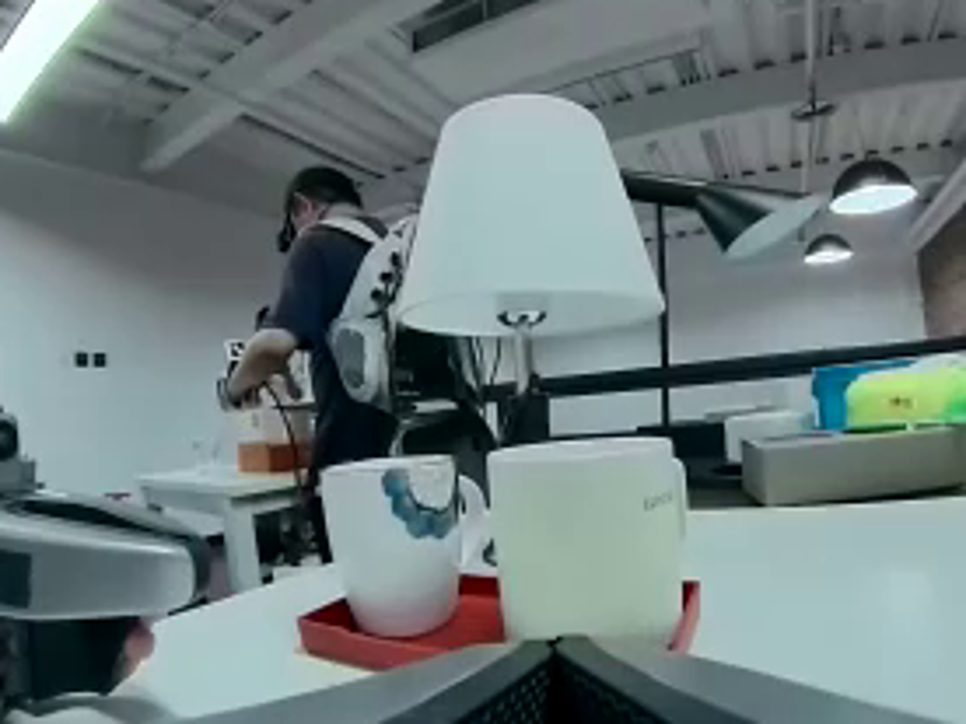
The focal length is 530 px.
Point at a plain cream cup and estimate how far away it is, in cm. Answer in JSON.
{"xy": [586, 540], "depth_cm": 21.1}
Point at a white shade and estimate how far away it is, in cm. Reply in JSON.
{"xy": [523, 218], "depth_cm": 34.6}
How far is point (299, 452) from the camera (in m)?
1.36
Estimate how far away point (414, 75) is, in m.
3.01
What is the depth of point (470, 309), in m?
0.44
